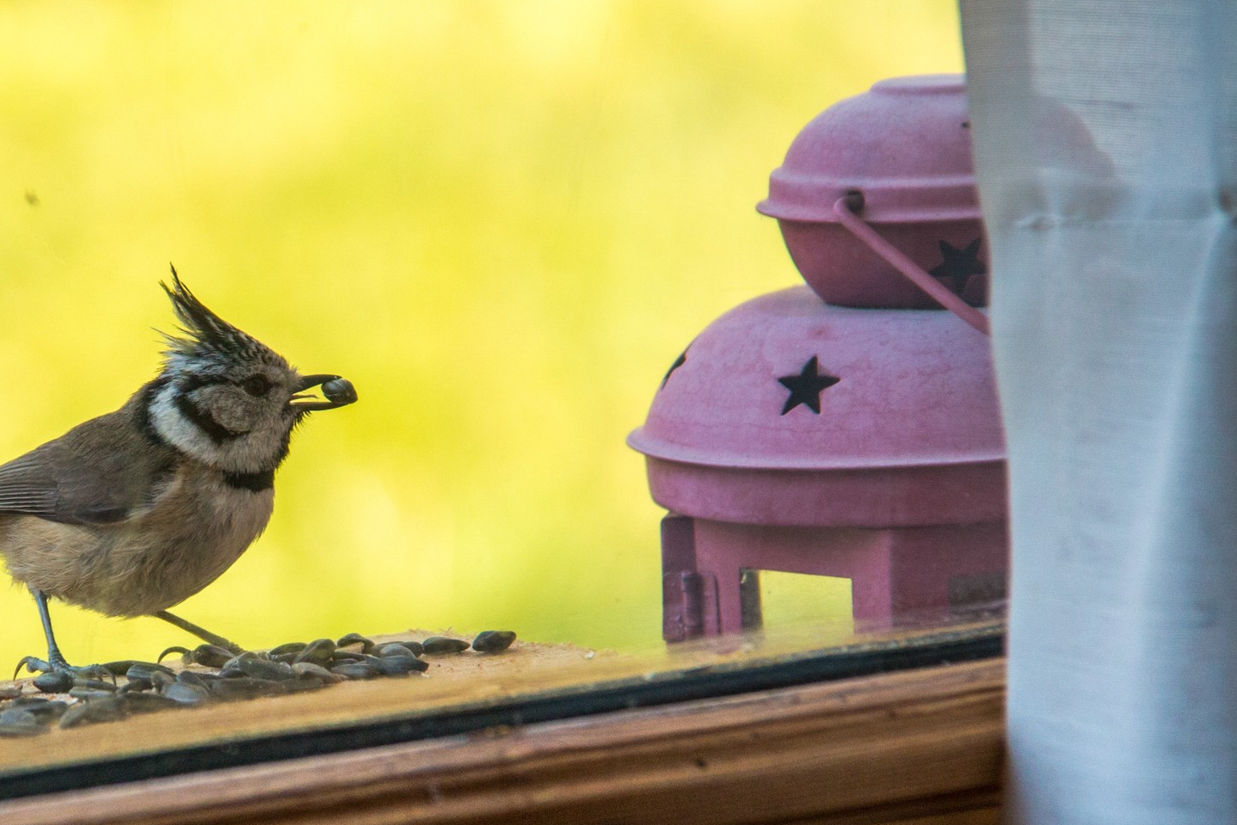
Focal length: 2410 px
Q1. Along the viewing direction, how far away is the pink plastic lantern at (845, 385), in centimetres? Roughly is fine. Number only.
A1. 54

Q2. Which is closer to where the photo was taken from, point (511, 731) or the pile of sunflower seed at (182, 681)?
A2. point (511, 731)

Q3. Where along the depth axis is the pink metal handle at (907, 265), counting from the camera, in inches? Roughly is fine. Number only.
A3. 21

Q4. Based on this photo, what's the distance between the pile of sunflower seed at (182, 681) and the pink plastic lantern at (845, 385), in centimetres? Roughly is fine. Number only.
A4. 16

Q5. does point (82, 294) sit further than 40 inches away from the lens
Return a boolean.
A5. False

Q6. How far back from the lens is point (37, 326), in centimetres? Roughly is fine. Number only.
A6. 58

